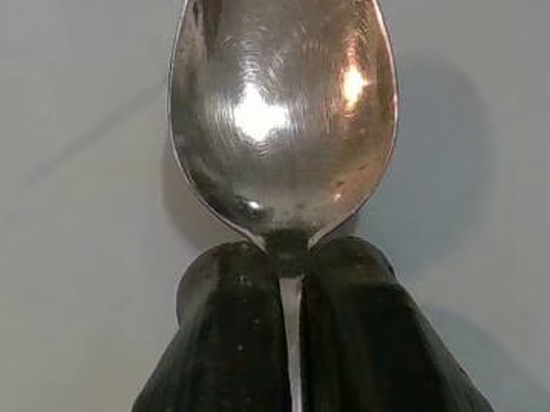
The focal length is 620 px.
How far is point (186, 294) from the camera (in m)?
0.093
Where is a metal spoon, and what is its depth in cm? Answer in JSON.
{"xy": [282, 65], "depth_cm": 10.7}
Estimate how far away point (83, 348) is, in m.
0.114
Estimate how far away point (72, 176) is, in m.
0.136
